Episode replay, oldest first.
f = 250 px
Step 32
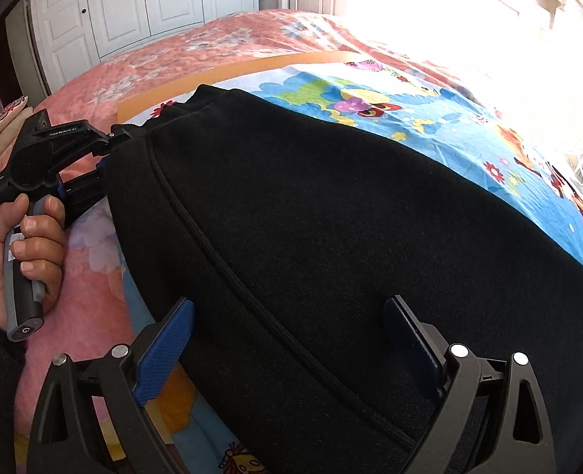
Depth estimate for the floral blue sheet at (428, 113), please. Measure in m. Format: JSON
{"result_m": 0.298}
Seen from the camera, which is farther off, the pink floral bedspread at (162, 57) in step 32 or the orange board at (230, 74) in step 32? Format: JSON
{"result": "pink floral bedspread"}
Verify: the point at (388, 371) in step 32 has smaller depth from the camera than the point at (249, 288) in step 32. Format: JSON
{"result": true}
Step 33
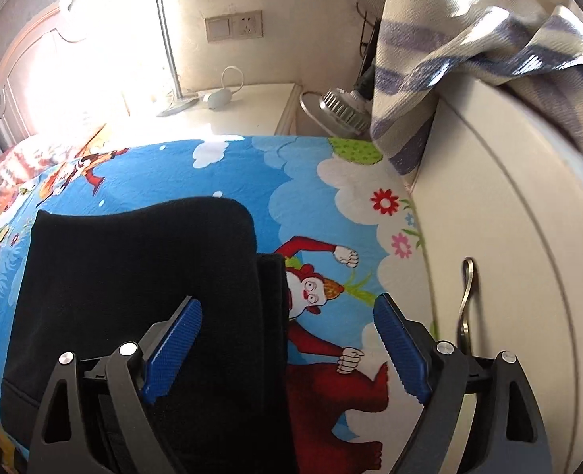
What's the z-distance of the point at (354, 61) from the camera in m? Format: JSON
{"result_m": 0.562}
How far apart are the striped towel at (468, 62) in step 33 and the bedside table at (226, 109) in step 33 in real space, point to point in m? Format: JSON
{"result_m": 0.544}
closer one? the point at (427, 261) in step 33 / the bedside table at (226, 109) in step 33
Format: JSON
{"result": "point at (427, 261) in step 33"}
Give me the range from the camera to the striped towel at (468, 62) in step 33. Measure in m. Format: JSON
{"result_m": 0.115}
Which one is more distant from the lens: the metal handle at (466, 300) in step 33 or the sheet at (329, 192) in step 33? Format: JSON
{"result": "sheet"}
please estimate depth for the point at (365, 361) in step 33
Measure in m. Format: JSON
{"result_m": 0.172}
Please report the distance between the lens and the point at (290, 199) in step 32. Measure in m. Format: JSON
{"result_m": 0.149}
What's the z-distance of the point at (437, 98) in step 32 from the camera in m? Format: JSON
{"result_m": 0.356}
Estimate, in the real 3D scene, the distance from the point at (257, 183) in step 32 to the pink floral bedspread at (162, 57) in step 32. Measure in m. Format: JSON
{"result_m": 0.849}
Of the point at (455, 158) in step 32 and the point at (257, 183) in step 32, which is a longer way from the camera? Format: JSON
{"result": "point at (455, 158) in step 32"}
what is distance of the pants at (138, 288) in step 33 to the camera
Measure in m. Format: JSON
{"result_m": 0.139}
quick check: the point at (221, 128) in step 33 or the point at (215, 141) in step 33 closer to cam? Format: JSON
{"result": "point at (215, 141) in step 33"}
